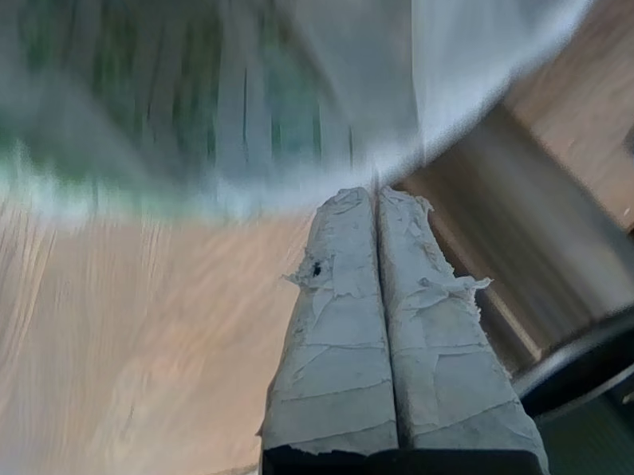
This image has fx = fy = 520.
depth check: pixel (510, 17) vs pixel (629, 22), which is farther
Pixel (629, 22) is further away.
